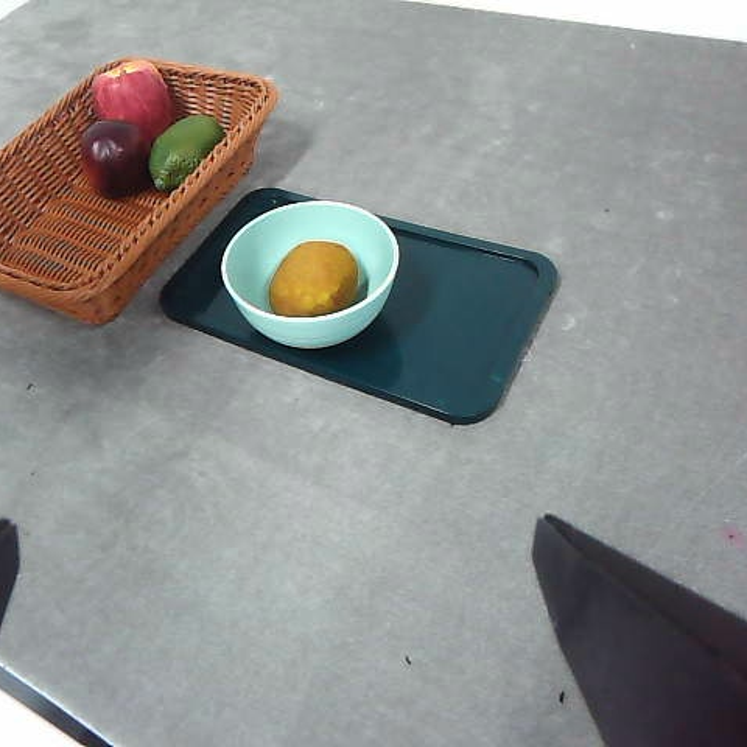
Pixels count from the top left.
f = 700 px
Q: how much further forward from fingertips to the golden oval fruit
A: 36.4 centimeters
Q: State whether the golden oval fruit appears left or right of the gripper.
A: right
